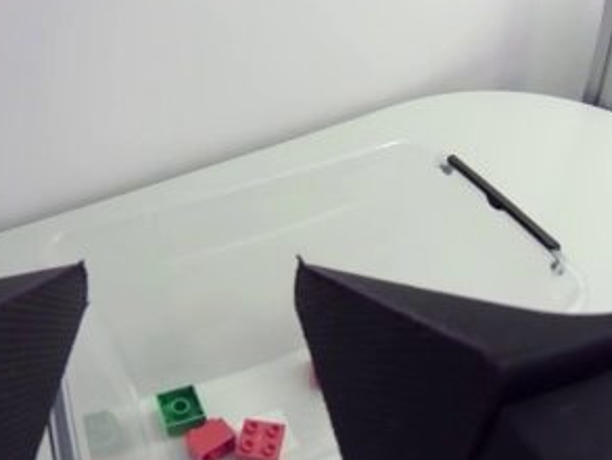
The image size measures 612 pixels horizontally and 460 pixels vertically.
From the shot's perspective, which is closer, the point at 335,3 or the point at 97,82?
the point at 97,82

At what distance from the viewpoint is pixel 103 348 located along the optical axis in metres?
0.296

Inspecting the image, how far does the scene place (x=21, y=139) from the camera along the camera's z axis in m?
0.449

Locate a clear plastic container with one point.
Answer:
(377, 237)

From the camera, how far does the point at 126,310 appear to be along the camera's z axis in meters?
0.300

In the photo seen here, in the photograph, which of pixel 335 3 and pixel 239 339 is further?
pixel 335 3

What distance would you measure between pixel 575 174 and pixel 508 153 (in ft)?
0.377

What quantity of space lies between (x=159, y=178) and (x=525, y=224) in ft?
1.514

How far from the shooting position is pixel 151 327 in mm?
319

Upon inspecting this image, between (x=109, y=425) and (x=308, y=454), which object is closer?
(x=109, y=425)

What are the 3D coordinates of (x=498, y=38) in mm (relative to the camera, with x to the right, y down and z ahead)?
(419, -367, 874)

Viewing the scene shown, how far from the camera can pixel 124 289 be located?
0.952 feet

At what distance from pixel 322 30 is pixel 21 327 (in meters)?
0.614

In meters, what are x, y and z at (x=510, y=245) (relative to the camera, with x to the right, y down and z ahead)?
(0.134, 0.014, 0.289)

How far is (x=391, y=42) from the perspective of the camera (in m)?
0.697

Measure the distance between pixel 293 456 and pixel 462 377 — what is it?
1.066 ft

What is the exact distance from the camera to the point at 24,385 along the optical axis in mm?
69

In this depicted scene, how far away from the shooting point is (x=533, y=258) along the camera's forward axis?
275mm
